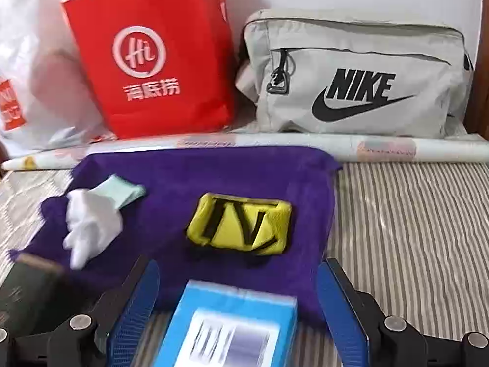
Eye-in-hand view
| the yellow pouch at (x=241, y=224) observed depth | 32.1cm |
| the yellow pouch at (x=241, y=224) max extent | 9.8cm |
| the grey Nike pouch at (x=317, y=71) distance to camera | 36.7cm |
